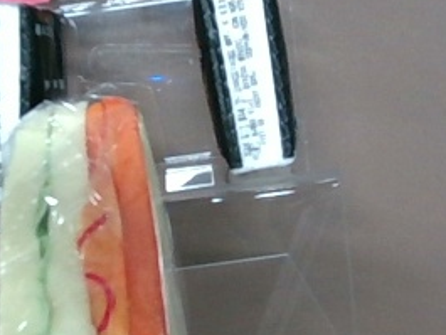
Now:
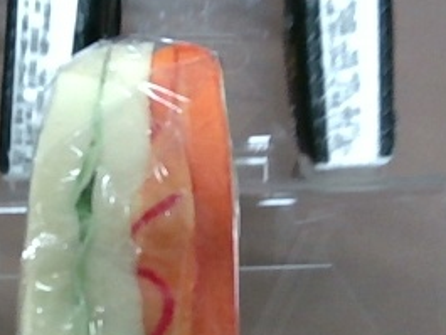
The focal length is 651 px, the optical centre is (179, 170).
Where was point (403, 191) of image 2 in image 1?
[343, 180]
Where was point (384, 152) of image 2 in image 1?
[288, 154]
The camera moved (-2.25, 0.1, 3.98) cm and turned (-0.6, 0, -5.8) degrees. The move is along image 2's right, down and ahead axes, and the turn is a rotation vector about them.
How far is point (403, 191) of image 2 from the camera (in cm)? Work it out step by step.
Match in image 1: (343, 180)
Lens distortion: small
Corrected for the turn = (343, 180) rotated by (0.6, 0, 5.8) degrees = (341, 190)
Shift in x = 341 − 403 = -62 px
Pixels from centre = 341 − 179 = 162 px
Depth = (focal length × move right − pixels from centre × move ahead) ÷ shift = (651 × (-2.25) − 162 × 3.98) ÷ (-62) = (-1464.75 − 644.76) ÷ (-62) = -2109.51 ÷ (-62) = 34.0 cm
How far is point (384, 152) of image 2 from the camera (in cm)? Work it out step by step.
Match in image 1: (288, 154)
Lens distortion: small
Corrected for the turn = (288, 154) rotated by (0.6, 0, 5.8) degrees = (289, 158)
Shift in x = 289 − 384 = -95 px
Pixels from centre = 289 − 179 = 110 px
Depth = (focal length × move right − pixels from centre × move ahead) ÷ shift = (651 × (-2.25) − 110 × 3.98) ÷ (-95) = (-1464.75 − 437.8) ÷ (-95) = -1902.55 ÷ (-95) = 20.0 cm
